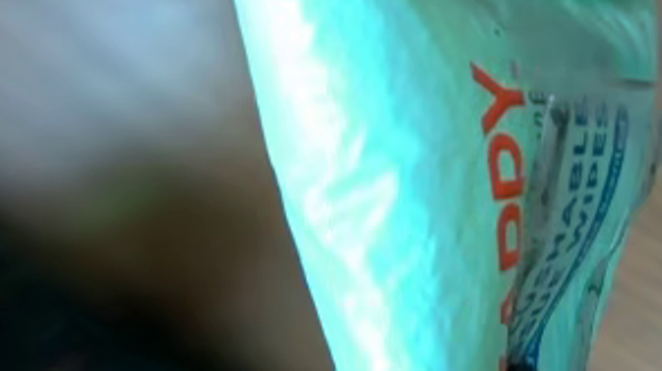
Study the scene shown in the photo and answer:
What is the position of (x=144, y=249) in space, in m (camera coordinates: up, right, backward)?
(-0.029, -0.085, -0.363)

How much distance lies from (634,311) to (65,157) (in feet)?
0.849

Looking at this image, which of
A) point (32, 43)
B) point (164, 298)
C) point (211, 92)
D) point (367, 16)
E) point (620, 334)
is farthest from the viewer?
point (164, 298)

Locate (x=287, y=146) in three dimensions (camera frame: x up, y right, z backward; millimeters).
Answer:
(4, -4, -68)

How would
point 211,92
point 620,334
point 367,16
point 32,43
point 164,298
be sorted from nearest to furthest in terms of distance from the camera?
point 367,16, point 620,334, point 211,92, point 32,43, point 164,298

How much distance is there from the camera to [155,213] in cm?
34.9

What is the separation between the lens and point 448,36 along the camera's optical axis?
67 mm

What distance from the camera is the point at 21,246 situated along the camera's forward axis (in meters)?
0.386

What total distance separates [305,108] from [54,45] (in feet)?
0.958

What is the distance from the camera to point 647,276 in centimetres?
25.4

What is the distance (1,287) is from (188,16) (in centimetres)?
16.3

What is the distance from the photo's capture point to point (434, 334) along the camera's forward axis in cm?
6.4

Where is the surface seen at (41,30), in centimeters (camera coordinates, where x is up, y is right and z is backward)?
(6.7, -12.0, -32.9)

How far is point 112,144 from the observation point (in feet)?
1.117

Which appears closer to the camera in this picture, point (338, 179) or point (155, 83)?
point (338, 179)

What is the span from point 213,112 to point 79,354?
14.1cm

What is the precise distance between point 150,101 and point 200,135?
0.025m

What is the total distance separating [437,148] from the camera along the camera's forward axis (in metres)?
0.064

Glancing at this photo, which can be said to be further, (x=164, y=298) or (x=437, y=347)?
(x=164, y=298)

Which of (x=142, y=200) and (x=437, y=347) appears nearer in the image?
(x=437, y=347)

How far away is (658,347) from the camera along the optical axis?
0.266 m

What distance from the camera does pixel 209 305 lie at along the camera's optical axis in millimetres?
361
